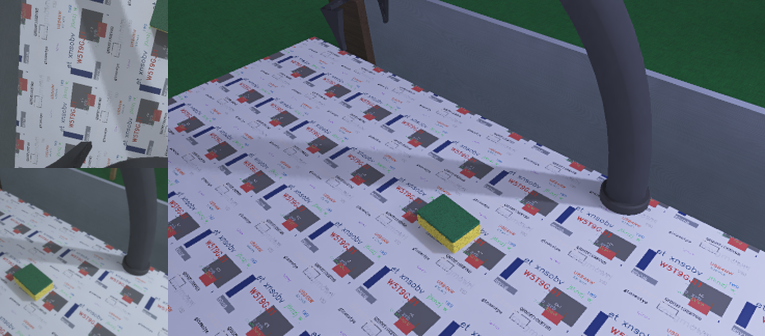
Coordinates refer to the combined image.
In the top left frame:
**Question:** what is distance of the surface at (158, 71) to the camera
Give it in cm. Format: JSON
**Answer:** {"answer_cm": 44}

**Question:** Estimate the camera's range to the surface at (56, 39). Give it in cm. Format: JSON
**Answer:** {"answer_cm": 50}

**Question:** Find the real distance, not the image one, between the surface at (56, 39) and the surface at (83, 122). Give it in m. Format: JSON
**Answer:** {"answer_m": 0.19}

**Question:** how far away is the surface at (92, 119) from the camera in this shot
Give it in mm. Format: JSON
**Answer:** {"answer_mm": 512}

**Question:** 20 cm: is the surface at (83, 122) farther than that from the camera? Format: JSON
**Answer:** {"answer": true}

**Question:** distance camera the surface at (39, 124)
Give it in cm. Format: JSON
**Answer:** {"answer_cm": 56}

